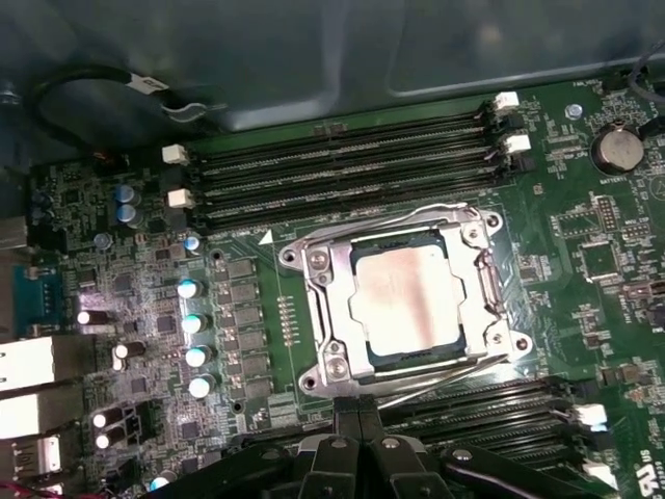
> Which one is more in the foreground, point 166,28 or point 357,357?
point 166,28
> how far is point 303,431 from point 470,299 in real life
9.0cm
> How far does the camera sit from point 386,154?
19.1cm
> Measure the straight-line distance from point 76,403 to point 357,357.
11.9cm
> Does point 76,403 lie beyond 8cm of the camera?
yes
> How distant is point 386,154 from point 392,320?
7.6cm
